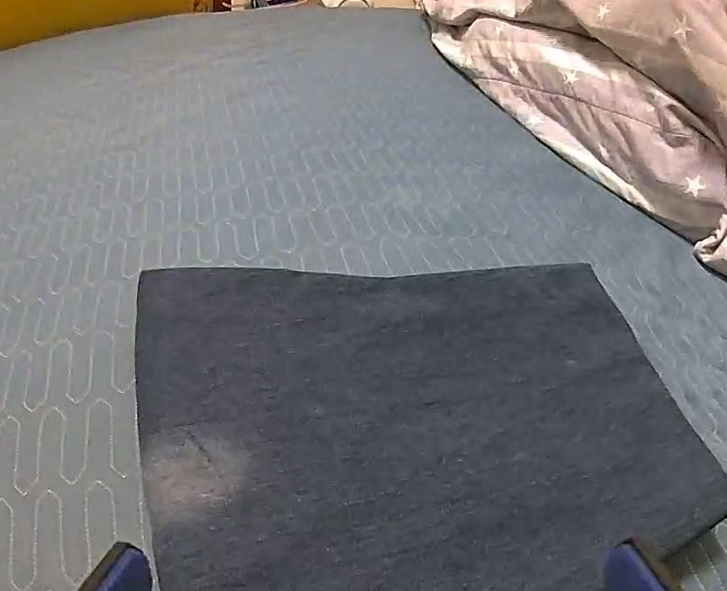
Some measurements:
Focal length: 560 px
The estimated depth of point (690, 483) from the camera is 27.3 cm.
A straight line from point (690, 483) to point (225, 308) would be 30.7 cm long.
In this image, the depth of point (225, 308) is roughly 34.8 cm.
